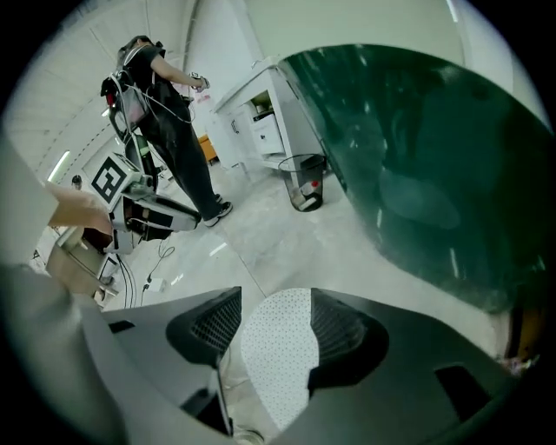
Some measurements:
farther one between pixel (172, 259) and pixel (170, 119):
pixel (172, 259)
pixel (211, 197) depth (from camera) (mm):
858
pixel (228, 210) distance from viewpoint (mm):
964
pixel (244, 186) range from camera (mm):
1226
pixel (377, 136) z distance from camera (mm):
183
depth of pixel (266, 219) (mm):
784
